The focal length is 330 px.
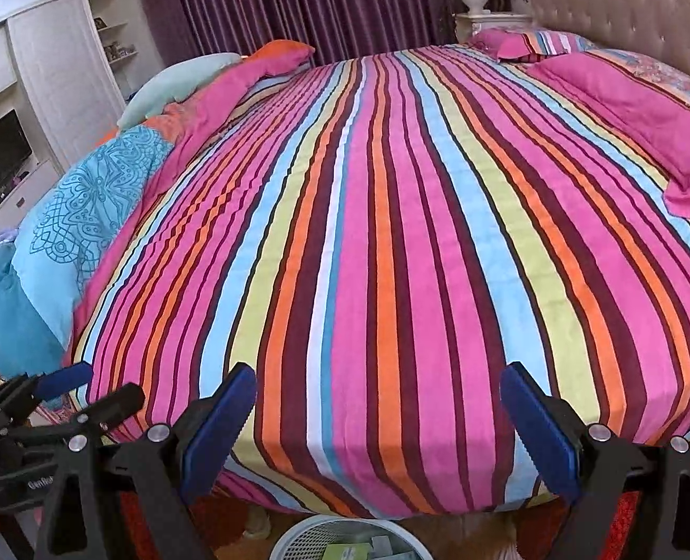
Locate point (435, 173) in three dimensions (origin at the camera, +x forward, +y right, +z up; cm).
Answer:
(38.8, 11.5, 13.8)

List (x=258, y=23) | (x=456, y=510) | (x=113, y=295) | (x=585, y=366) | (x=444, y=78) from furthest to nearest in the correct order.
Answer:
(x=258, y=23)
(x=444, y=78)
(x=113, y=295)
(x=456, y=510)
(x=585, y=366)

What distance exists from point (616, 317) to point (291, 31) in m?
3.02

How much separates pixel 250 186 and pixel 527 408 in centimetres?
52.3

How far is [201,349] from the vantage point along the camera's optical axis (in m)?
0.30

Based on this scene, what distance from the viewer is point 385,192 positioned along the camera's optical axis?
1.279 ft

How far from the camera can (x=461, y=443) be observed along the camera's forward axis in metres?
0.19

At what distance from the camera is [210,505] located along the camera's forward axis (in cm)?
41.7

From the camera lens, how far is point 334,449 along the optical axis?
216 mm

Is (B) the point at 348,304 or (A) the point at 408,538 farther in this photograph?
(A) the point at 408,538

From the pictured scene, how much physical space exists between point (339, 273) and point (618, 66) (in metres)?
0.76

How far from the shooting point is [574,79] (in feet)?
1.64

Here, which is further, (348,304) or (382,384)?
(348,304)

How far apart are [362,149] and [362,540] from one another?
685mm

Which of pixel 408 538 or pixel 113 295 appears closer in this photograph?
pixel 408 538

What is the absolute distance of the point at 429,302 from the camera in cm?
26.2

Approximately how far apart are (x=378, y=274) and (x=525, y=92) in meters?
0.60

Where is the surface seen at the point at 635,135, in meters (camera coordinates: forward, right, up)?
(0.335, 0.482, 0.248)

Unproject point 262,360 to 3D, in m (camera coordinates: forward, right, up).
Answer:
(0.271, -0.073, -0.070)

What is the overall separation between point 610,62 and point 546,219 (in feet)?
1.93

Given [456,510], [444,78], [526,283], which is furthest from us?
[444,78]

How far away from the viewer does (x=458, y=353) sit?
0.734 ft

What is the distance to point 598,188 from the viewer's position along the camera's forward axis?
290 mm
